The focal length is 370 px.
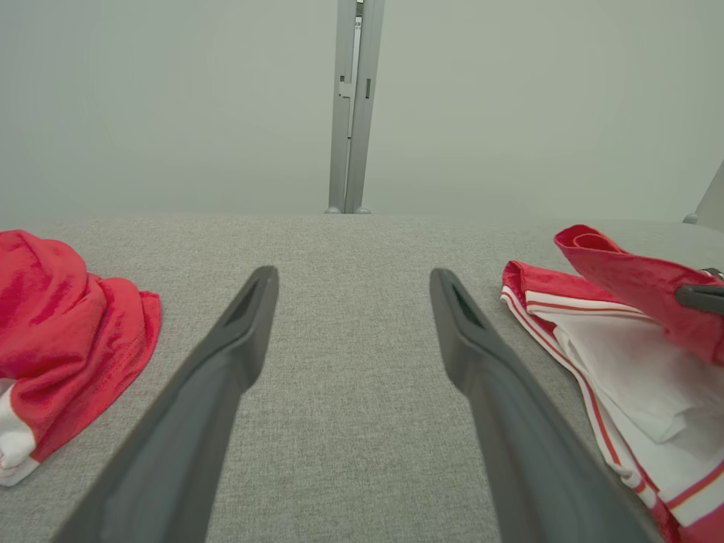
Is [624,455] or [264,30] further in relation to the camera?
[264,30]

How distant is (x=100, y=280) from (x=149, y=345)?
0.240ft

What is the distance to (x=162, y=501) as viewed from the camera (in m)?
0.052

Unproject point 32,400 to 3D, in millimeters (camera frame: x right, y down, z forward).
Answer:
(-171, 67, 178)

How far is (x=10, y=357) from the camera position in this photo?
0.177 meters

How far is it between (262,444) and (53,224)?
1.304 feet

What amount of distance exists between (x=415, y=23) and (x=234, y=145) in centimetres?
40.1

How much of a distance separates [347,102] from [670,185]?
2.864 ft

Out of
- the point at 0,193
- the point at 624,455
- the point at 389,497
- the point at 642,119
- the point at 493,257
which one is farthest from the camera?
the point at 642,119

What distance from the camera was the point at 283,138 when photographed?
0.706 meters

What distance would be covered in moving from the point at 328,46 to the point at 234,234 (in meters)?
0.441

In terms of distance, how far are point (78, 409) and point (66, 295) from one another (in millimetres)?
85

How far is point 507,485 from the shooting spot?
0.211 ft

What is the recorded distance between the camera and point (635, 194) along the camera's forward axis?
952 millimetres

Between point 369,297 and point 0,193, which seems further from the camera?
point 0,193

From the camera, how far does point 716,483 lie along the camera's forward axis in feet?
0.658

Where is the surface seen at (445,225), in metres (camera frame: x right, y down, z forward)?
(0.104, -0.059, 0.465)

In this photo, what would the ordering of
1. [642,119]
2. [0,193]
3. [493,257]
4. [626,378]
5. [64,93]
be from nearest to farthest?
[626,378], [493,257], [64,93], [0,193], [642,119]

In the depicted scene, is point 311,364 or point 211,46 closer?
point 311,364

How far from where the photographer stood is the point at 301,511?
0.182 m

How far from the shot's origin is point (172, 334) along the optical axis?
260 millimetres

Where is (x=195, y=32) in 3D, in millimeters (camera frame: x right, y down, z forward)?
(-278, -403, 581)

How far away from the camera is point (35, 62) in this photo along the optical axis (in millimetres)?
551
